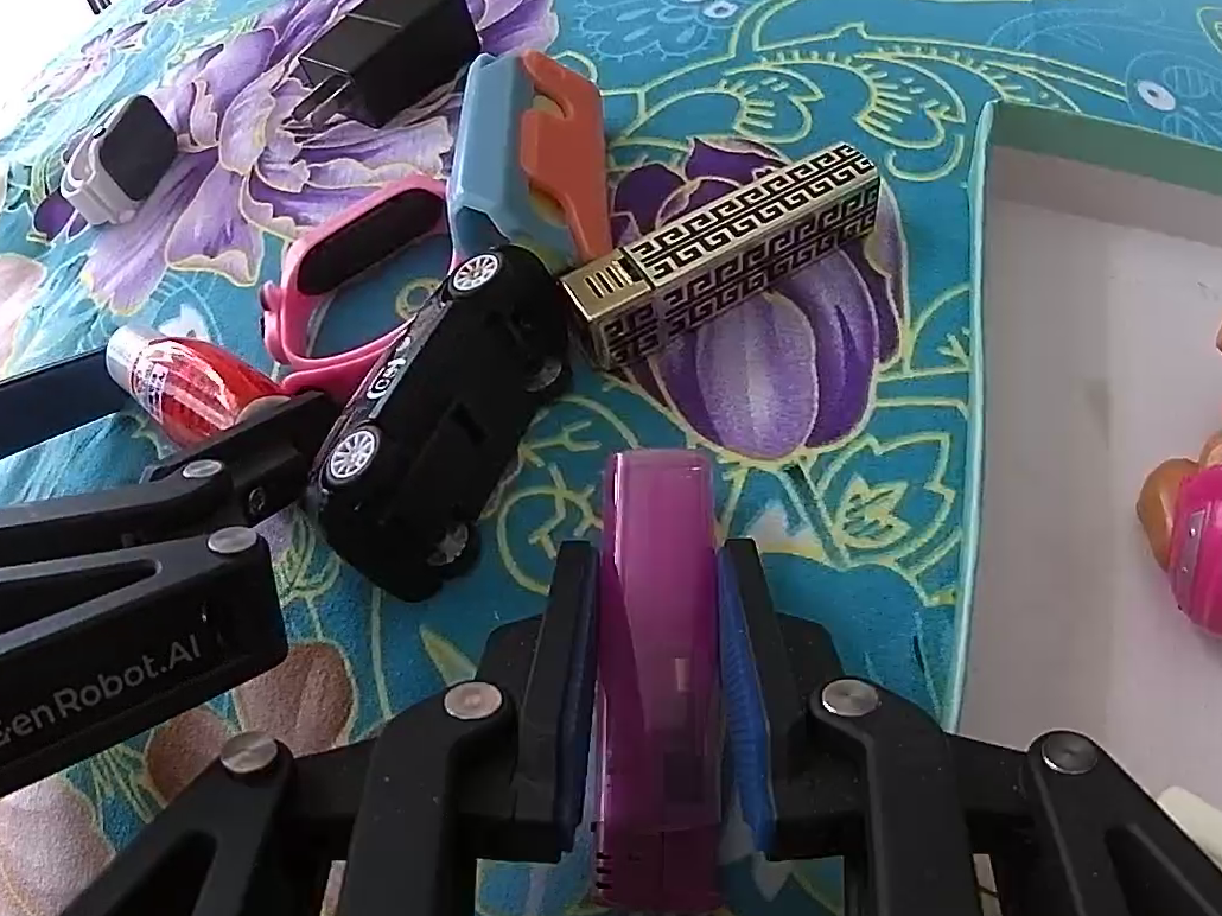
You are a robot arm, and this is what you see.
1. From the camera's angle, does the red glue bottle at pixel (192, 387) head right if it's pushed at the translucent purple lighter at pixel (661, 703)? Answer in JSON.
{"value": "yes"}
2. A point one quarter of the way from the translucent purple lighter at pixel (661, 703) toward the red glue bottle at pixel (192, 387) lies on which side of the translucent purple lighter at pixel (661, 703), right or left? Answer in JSON.
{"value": "left"}
